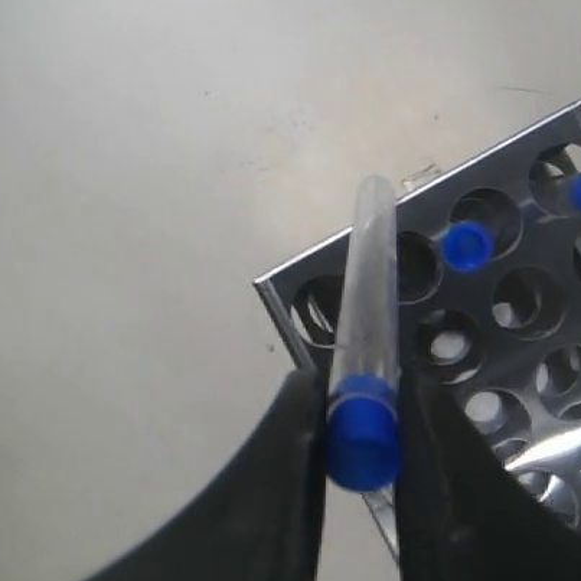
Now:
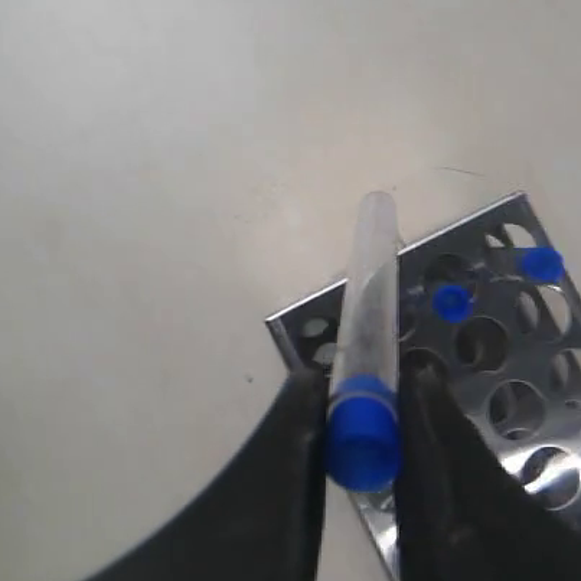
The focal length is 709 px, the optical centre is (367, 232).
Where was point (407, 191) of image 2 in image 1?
[449, 116]
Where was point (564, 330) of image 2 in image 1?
out of view
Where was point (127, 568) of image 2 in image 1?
on the gripper
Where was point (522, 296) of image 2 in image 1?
out of view
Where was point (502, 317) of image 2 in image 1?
[555, 265]
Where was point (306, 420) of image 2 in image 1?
on the gripper
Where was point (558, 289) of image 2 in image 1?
out of view
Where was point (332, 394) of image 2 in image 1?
on the gripper
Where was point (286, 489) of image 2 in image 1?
on the gripper
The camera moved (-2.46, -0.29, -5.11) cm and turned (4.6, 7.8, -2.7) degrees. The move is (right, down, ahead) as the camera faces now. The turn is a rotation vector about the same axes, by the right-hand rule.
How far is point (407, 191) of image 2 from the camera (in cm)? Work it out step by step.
Match in image 1: (449, 116)
Lens distortion: small
Corrected for the turn = (449, 116) rotated by (-4.6, -7.8, 2.7) degrees = (356, 176)
Disparity in x = 356 - 407 = -51 px
Pixels from centre = 356 - 367 = -11 px
Depth = (focal length * move right - pixels from centre * move ahead) / disparity = (709 * (-2.46) - (-11) * (-5.11)) / (-51) = (-1744.14 - 56.21) / (-51) = -1800.35 / (-51) = 35.3 cm
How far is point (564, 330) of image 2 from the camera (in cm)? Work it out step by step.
Match in image 1: out of view, so can't triangulate
Depth ~ 26.6 cm
